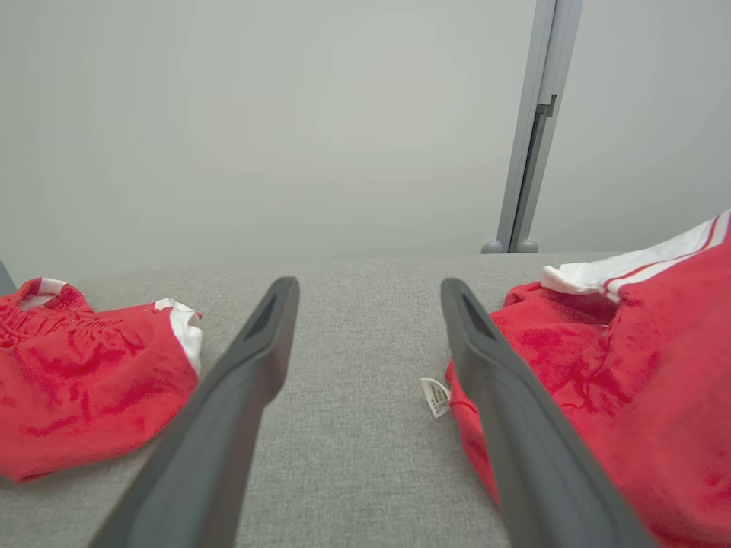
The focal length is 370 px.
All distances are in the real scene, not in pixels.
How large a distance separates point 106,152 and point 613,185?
89.5cm

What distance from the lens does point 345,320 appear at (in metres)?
0.309

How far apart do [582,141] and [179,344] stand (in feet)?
2.258

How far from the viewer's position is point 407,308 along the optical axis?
320 mm

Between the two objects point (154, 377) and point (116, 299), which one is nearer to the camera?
point (154, 377)

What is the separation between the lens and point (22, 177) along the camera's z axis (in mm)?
647

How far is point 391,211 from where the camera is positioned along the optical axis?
68.7 cm

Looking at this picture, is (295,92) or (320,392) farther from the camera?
(295,92)

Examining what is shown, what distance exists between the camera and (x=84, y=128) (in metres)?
0.604

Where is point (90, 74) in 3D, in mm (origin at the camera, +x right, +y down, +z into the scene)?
(-422, -306, 563)

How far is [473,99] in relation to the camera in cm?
58.5

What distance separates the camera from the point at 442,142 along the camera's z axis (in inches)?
24.47

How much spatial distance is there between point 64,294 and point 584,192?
0.779m

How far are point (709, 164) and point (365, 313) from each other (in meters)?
0.746

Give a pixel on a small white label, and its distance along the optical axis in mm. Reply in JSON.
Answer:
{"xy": [435, 396], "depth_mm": 234}

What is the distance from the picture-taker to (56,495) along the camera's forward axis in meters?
0.191

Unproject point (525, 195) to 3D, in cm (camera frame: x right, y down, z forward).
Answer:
(29.9, -14.6, 68.4)

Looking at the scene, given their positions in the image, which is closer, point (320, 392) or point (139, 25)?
point (320, 392)
